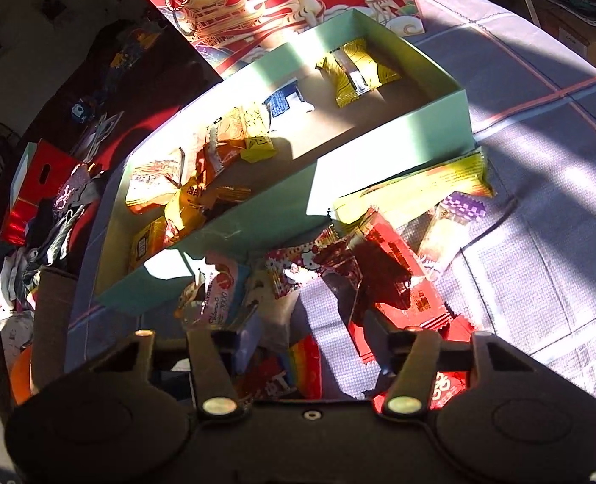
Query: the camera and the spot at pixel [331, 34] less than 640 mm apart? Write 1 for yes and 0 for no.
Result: 1
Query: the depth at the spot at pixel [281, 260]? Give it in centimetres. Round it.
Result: It's about 23 cm away.
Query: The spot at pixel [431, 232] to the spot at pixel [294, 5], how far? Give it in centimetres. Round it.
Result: roughly 33 cm
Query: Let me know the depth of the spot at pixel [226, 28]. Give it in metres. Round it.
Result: Approximately 0.36 m.
